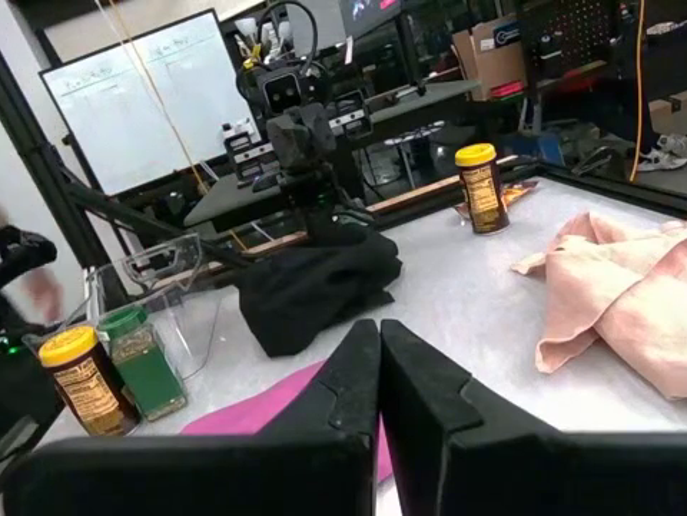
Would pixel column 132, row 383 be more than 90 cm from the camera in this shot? No
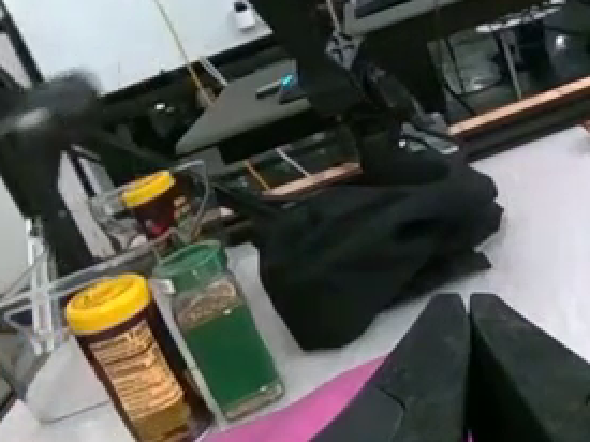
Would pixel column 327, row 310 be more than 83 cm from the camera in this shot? No
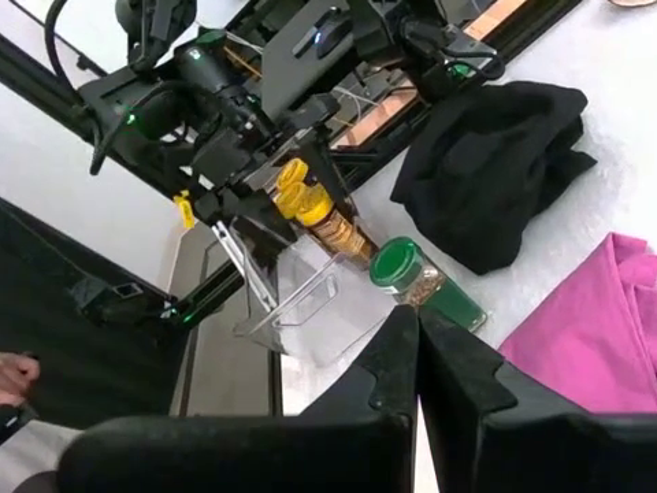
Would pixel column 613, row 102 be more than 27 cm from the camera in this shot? Yes
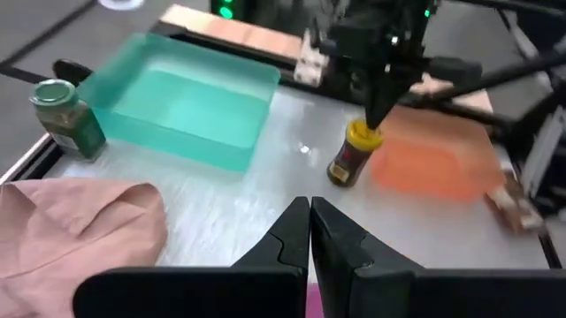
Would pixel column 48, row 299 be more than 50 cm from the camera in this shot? No
